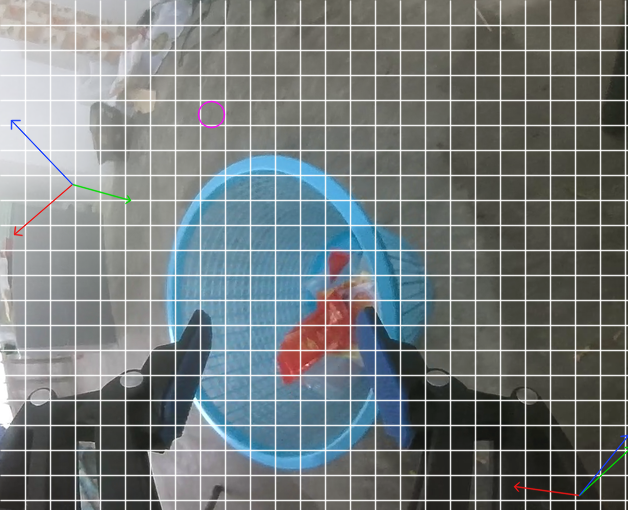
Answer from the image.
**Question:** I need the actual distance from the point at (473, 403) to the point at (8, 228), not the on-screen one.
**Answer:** Approx. 143.9 cm

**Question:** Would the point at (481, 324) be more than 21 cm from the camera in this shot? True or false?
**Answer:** True

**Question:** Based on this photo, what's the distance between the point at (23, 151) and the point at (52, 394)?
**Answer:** Approx. 134.4 cm

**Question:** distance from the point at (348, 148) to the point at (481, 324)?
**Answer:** Approx. 30.2 cm

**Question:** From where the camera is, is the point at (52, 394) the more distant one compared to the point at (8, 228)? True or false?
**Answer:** False

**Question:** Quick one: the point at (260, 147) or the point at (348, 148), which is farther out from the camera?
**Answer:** The point at (260, 147)

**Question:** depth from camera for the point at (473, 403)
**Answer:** Approx. 7.2 cm

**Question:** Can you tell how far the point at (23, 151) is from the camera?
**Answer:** Approx. 79.5 cm

